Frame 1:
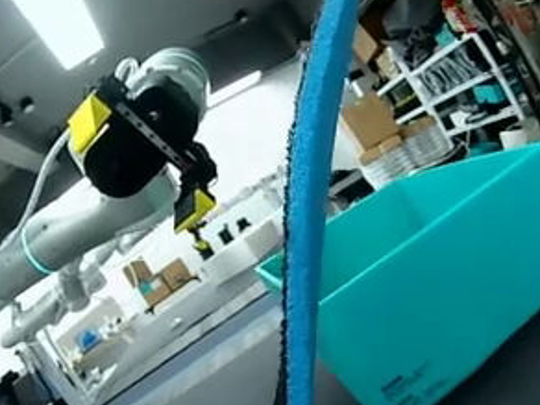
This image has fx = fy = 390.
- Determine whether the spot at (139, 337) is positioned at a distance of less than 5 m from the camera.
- yep
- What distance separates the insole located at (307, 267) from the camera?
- roughly 0.08 m
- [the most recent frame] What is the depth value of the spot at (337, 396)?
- roughly 0.39 m
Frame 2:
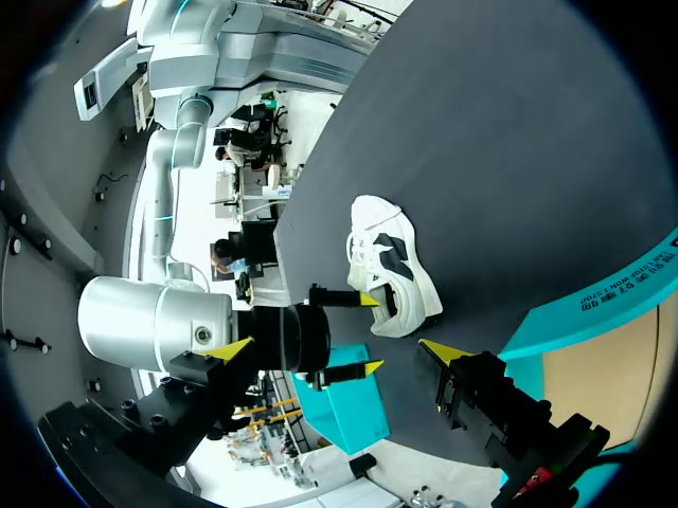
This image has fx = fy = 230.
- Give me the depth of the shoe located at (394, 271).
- roughly 0.35 m
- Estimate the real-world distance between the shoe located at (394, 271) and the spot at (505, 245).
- roughly 0.18 m
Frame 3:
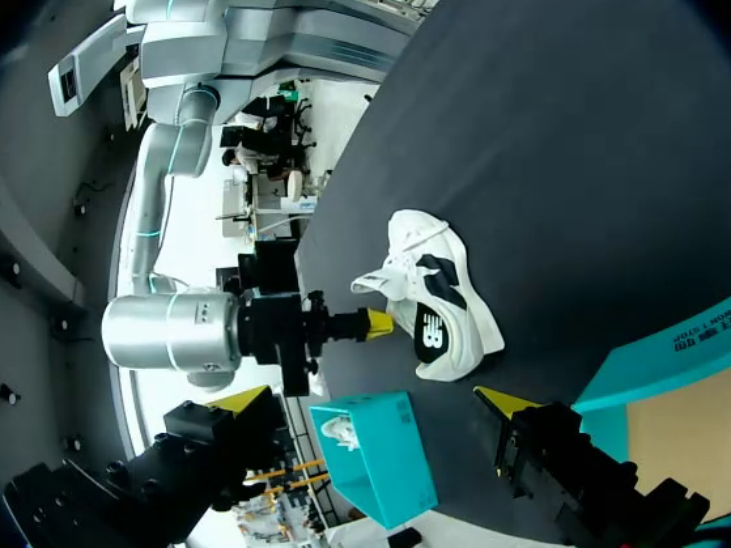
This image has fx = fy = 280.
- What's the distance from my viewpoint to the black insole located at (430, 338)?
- roughly 0.35 m
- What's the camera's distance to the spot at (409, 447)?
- roughly 0.49 m
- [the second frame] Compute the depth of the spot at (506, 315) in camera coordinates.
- roughly 0.24 m
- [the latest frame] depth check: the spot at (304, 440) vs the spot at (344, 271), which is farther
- the spot at (304, 440)
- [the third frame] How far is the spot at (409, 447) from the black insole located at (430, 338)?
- roughly 0.31 m
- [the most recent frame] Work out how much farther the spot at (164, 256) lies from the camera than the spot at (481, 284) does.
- roughly 2.54 m
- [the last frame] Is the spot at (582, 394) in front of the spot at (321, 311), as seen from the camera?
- yep
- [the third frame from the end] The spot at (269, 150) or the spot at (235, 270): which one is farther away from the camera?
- the spot at (269, 150)
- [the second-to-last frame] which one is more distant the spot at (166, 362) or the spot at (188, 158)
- the spot at (188, 158)
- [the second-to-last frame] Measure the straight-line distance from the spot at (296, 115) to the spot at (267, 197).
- roughly 1.42 m
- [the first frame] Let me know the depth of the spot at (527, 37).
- roughly 2.41 m
